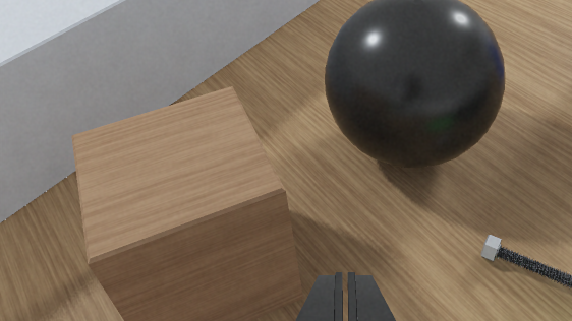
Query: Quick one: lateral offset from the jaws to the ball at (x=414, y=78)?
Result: 2.2 centimetres to the right
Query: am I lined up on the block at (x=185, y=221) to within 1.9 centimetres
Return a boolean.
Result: false
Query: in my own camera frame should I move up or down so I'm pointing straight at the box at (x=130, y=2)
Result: up
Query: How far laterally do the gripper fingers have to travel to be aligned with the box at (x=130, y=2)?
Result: 8.5 centimetres to the left
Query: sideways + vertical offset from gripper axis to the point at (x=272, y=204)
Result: 1.9 centimetres to the left, 0.9 centimetres up
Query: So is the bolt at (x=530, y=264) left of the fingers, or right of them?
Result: right
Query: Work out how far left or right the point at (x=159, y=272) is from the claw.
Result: 4.8 centimetres to the left
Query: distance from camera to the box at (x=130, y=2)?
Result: roughly 21.4 centimetres
